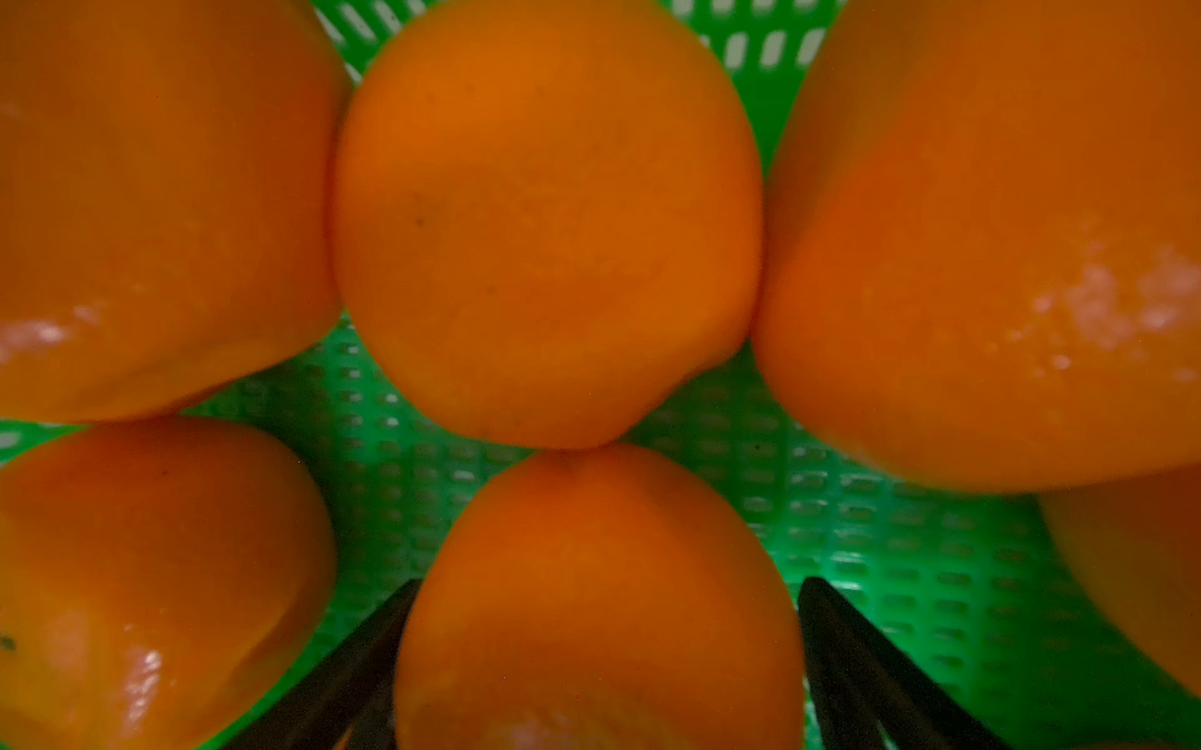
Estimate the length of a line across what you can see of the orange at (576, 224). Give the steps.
Real size ≈ 6.6 cm
Edge pixels: (333, 224), (761, 224)
Size in the image = 761 - 333 = 428 px
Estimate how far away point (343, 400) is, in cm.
12.5
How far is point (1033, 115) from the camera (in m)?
0.044
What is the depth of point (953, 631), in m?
0.109
